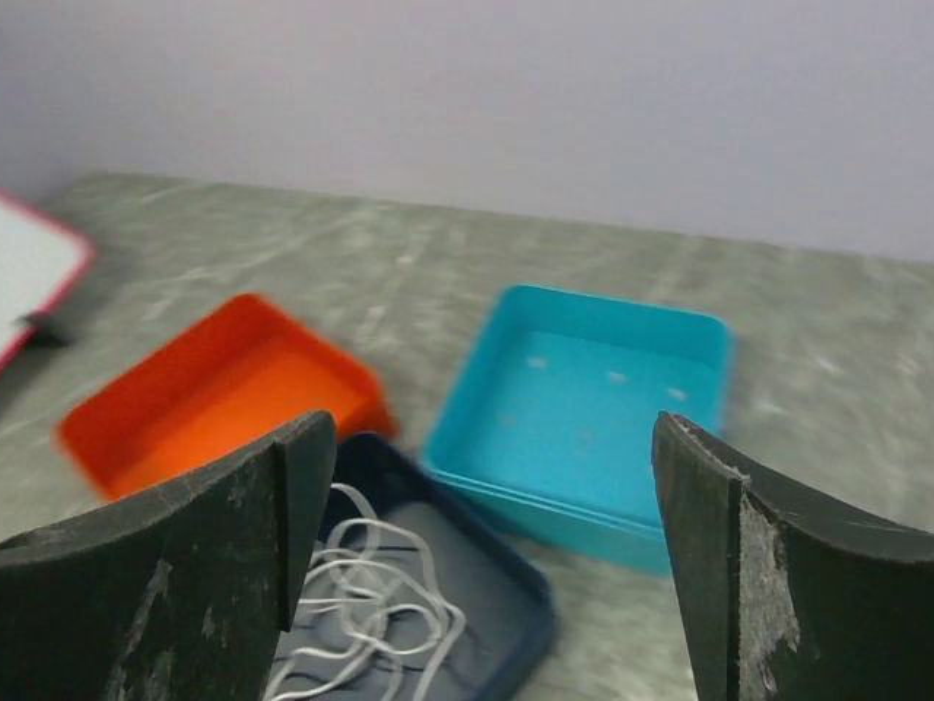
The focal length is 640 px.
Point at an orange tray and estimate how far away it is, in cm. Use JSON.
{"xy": [248, 371], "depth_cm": 55.5}
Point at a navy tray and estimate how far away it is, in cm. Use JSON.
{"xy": [493, 584], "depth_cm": 40.8}
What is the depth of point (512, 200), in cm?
66.7
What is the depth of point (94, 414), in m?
0.484
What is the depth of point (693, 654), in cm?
11.4
